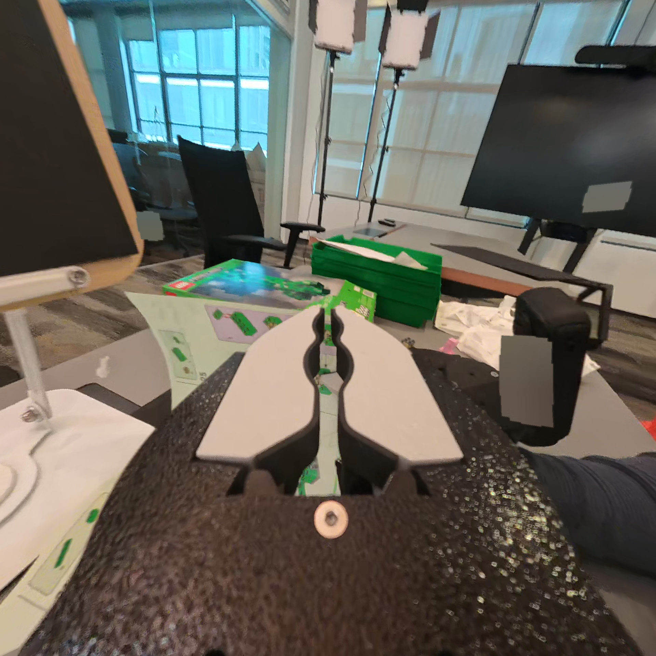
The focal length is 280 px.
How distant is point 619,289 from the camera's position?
321.5 centimetres

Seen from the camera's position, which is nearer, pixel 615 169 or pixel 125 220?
pixel 125 220

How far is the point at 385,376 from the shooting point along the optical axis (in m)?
0.087

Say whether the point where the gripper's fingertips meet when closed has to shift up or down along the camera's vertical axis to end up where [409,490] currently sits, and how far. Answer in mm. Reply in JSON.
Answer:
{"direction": "down", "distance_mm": 43}

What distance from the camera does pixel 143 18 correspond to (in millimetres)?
3876

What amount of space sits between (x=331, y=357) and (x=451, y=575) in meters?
0.315

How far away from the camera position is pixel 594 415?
1.362ft

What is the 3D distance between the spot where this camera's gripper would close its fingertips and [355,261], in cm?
46.5

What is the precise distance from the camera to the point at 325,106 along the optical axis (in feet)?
12.318

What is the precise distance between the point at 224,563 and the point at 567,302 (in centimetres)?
19.6

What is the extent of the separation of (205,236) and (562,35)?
13.836 ft

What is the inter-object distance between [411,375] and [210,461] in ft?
0.199

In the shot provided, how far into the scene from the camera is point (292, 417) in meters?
0.073

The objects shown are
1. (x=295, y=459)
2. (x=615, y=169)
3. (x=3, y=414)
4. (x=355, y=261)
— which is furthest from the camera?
(x=615, y=169)

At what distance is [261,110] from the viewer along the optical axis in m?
4.068

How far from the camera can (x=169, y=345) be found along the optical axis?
8.32 inches

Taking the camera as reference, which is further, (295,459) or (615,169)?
(615,169)

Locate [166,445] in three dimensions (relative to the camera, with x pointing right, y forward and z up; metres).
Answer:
(-0.039, 0.066, -0.028)

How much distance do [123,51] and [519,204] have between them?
5.833 metres

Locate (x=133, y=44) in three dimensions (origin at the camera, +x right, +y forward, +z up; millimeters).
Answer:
(-2895, 4102, 4219)

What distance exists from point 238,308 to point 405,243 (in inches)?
39.29

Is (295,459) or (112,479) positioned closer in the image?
(295,459)

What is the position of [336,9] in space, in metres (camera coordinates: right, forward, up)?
(0.042, 1.441, 1.666)

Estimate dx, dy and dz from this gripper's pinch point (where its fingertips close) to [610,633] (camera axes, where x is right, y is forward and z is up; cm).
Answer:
(4.2, -10.3, -5.4)

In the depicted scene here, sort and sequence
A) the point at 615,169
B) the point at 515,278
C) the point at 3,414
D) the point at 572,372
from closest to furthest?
the point at 572,372 → the point at 3,414 → the point at 515,278 → the point at 615,169

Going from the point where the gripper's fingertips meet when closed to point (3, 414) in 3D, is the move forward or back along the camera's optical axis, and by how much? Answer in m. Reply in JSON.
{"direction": "forward", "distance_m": 0.127}

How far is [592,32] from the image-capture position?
2.704 metres
